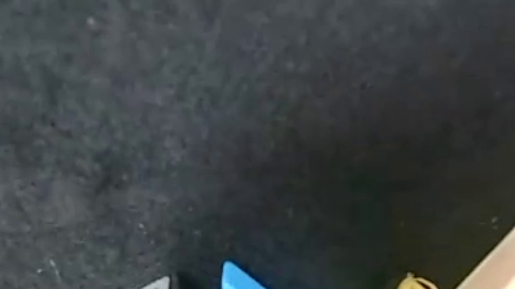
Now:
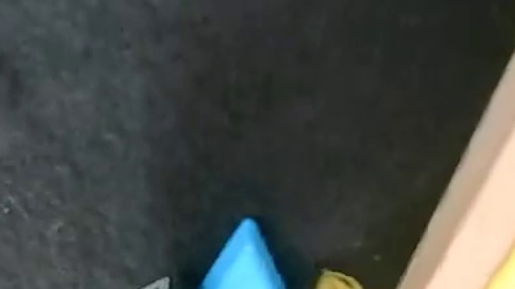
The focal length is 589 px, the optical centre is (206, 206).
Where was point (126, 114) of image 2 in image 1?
[189, 222]
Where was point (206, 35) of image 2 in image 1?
[279, 182]
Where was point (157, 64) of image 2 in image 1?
[232, 192]
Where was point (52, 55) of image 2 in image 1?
[150, 162]
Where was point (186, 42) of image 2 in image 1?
[261, 182]
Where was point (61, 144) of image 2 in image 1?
[122, 230]
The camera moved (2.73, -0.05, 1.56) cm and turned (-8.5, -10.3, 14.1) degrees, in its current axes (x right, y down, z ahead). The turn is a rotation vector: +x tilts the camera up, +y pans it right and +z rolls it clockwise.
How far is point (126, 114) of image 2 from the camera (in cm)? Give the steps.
Match in image 1: (189, 222)
Lens distortion: small
With the camera's turn undone = (189, 222) rotated by (8.5, 10.3, -14.1) degrees = (289, 125)
Shift in x = 289 − 126 = 163 px
Pixels from centre = 289 − 206 = 83 px
Depth = (focal length × move right − pixels from centre × move ahead) / shift = (589 × 2.73 − 83 × 1.56) / 163 = (1607.97 − 129.48) / 163 = 1478.49 / 163 = 9.1 cm
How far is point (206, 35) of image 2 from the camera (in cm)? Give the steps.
Match in image 1: (279, 182)
Lens distortion: small
With the camera's turn undone = (279, 182) rotated by (8.5, 10.3, -14.1) degrees = (372, 59)
Shift in x = 372 − 206 = 166 px
Pixels from centre = 372 − 206 = 166 px
Depth = (focal length × move right − pixels from centre × move ahead) / shift = (589 × 2.73 − 166 × 1.56) / 166 = (1607.97 − 258.96) / 166 = 1349.01 / 166 = 8.1 cm
